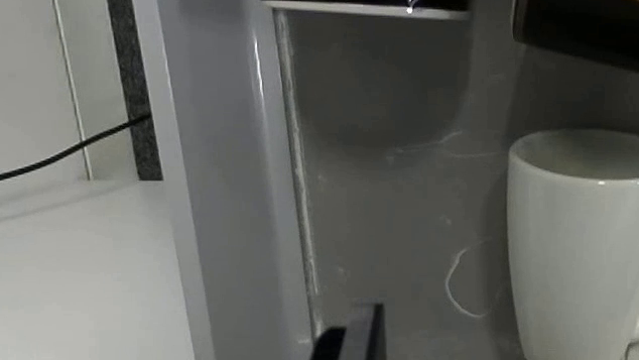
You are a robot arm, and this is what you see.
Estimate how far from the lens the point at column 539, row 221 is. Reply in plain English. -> The camera sees the point at column 539, row 221 at a depth of 26.9 cm.
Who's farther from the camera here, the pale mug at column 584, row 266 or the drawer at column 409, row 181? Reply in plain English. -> Given the pale mug at column 584, row 266 and the drawer at column 409, row 181, the farther one from the lens is the drawer.
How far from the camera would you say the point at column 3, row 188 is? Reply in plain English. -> The distance between the lens and the point at column 3, row 188 is 102.6 cm.
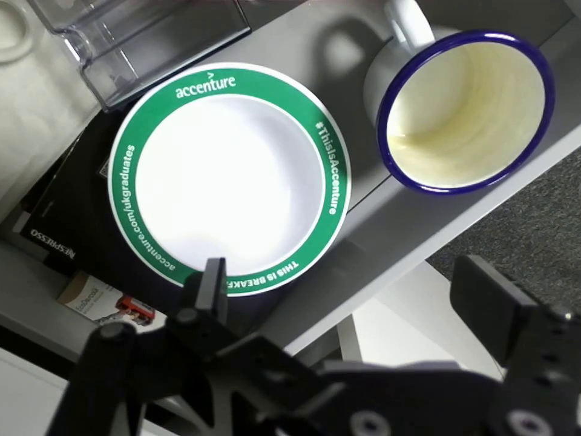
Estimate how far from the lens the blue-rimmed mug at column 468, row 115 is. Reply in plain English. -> The camera sees the blue-rimmed mug at column 468, row 115 at a depth of 30.0 cm.
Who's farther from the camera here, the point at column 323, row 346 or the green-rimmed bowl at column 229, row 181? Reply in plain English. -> Given the point at column 323, row 346 and the green-rimmed bowl at column 229, row 181, the farther one from the lens is the point at column 323, row 346.
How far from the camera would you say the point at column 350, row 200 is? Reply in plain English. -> The distance between the lens and the point at column 350, row 200 is 34.9 cm.
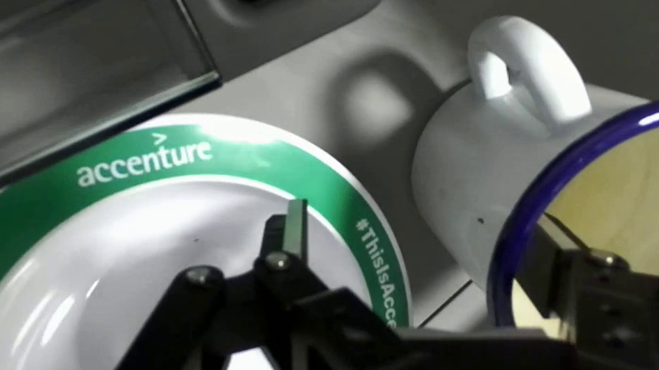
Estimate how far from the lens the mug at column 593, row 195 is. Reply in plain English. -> The camera sees the mug at column 593, row 195 at a depth of 20.1 cm.
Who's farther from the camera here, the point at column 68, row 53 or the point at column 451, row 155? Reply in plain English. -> Given the point at column 68, row 53 and the point at column 451, row 155, the farther one from the lens is the point at column 451, row 155.
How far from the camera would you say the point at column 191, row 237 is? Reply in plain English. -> The distance between the lens and the point at column 191, row 237 is 17.8 cm.
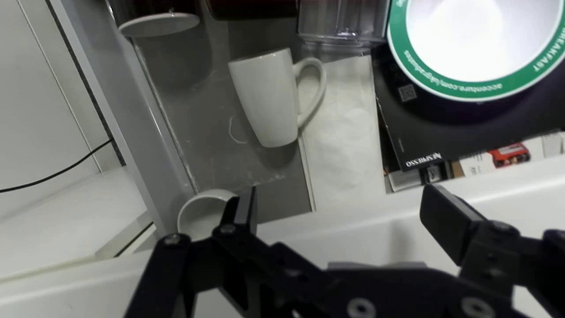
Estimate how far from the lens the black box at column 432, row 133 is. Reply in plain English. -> The camera sees the black box at column 432, row 133 at a depth of 34.0 cm.
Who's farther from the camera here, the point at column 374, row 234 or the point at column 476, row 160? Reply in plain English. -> Given the point at column 374, row 234 and the point at column 476, row 160, the farther one from the lens is the point at column 476, row 160.
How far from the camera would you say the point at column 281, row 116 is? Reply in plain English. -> The distance between the lens and the point at column 281, row 116 is 33.9 cm.
